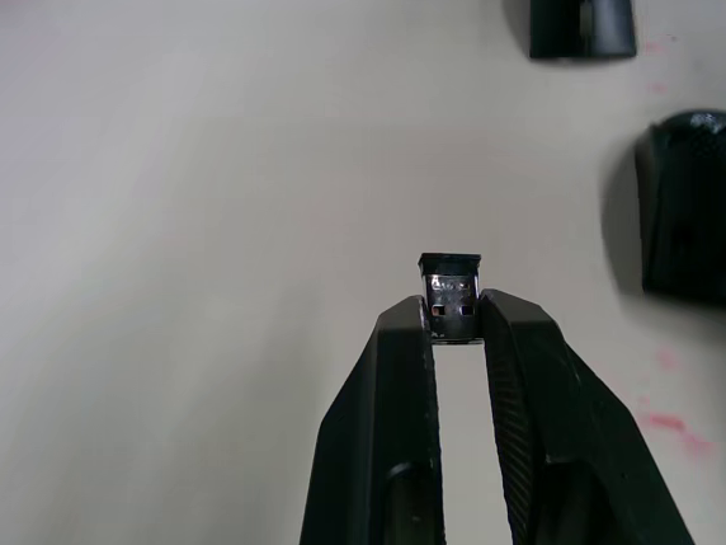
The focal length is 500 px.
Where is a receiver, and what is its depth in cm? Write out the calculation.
Pixel: (448, 299)
Endpoints: (449, 253), (449, 342)
Apparent size = 342 − 253 = 89 px
True size ≈ 1.8 cm
Depth = focal length × true size ÷ apparent size = 500 × 1.8 ÷ 89 = 10.1 cm
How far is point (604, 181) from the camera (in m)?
0.218
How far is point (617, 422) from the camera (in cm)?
6.4
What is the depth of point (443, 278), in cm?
10.2
